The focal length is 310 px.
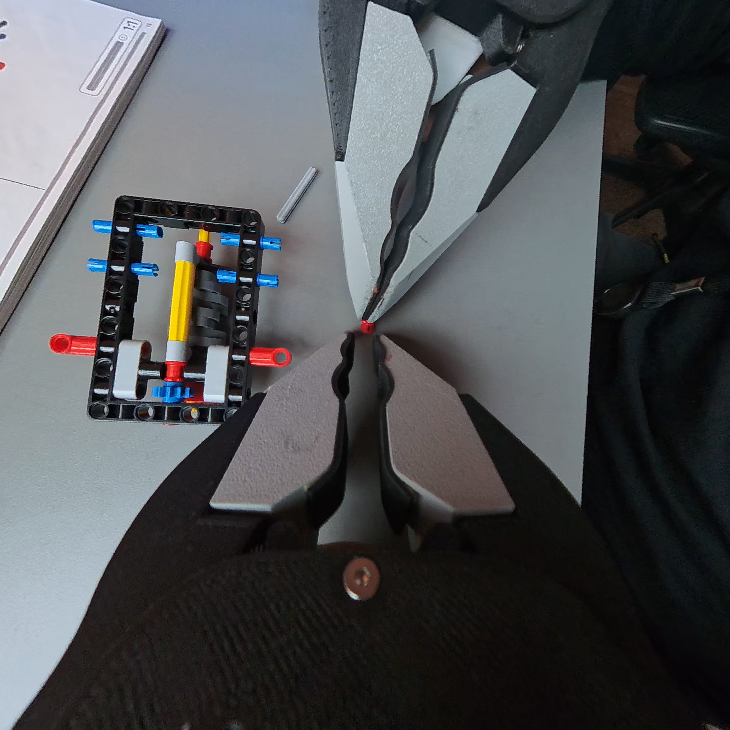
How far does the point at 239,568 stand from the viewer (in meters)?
0.05

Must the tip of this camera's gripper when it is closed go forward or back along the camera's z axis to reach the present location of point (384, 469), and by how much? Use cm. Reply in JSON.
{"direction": "back", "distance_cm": 7.9}

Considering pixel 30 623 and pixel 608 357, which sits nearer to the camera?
pixel 30 623

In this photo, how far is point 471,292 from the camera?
169mm

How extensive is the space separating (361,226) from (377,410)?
0.08m

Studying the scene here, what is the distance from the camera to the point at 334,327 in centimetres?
15.7

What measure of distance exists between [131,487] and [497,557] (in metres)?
0.14

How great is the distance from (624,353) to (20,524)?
1.094ft

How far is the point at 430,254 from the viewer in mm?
128

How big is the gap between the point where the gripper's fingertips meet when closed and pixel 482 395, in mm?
67

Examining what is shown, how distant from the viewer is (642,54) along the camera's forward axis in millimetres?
216

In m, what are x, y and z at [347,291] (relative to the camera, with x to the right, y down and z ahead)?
(-0.009, -0.039, 0.162)

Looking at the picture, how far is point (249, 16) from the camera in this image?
0.20 meters

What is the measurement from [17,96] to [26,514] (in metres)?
0.21

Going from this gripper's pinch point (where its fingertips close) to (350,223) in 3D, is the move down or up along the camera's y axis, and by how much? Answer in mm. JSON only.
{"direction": "up", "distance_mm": 40}

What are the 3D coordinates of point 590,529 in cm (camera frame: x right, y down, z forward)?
(4.4, 3.2, 6.0)

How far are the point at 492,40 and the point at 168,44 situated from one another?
0.21m

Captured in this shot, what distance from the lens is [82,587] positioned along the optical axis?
120mm

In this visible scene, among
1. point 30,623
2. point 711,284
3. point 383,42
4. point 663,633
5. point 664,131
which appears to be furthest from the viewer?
point 664,131

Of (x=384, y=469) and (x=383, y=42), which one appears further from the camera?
(x=383, y=42)

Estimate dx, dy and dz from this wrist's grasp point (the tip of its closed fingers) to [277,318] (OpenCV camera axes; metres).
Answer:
(-0.044, -0.008, 0.003)

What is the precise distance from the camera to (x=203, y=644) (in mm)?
43

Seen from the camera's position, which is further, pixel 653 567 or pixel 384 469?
pixel 653 567

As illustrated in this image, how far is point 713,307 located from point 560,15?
18.6cm

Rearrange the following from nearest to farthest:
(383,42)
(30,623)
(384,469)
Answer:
(384,469) < (383,42) < (30,623)

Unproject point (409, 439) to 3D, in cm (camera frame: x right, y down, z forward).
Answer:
(1.2, 1.9, 7.9)

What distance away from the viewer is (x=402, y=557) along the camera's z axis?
5.3 centimetres
